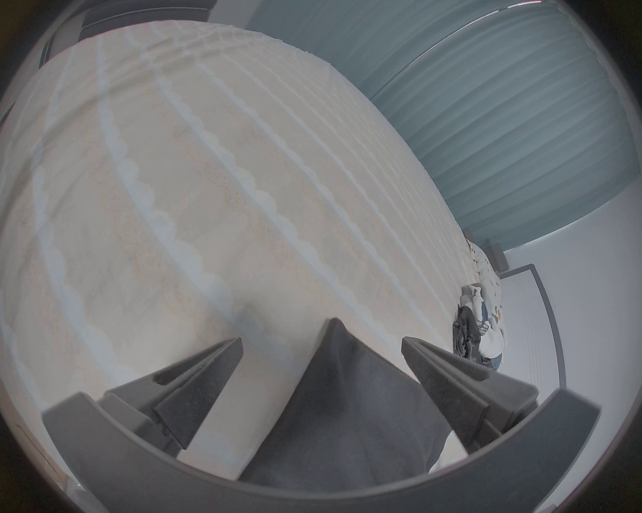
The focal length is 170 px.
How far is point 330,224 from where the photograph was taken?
0.181 metres

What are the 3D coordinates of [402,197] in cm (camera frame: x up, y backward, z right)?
(13.3, -35.8, 18.4)

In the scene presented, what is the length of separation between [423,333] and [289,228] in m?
0.247

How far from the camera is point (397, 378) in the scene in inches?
5.90

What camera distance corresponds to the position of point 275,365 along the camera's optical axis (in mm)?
103

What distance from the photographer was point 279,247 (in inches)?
5.36

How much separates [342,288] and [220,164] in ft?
0.509

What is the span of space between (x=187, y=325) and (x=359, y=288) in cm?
15.1

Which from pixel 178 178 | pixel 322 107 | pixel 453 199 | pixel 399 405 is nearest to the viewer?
pixel 178 178

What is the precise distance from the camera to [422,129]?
969 millimetres

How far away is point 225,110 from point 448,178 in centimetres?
150.9

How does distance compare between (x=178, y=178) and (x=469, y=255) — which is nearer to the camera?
(x=178, y=178)

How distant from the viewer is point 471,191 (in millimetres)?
1035

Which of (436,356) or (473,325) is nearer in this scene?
(436,356)

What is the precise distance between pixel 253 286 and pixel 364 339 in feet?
0.381

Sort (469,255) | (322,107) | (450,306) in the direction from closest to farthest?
(322,107), (450,306), (469,255)

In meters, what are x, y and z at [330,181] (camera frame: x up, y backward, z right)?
(0.094, -0.208, 0.013)

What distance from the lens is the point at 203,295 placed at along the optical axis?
0.302 ft

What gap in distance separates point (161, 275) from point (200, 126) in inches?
5.62

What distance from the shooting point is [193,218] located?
10.1 centimetres

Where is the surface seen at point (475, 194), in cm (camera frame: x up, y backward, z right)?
(48.5, -103.0, 121.4)

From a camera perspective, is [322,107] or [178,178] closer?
[178,178]

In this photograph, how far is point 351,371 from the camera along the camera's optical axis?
0.414ft
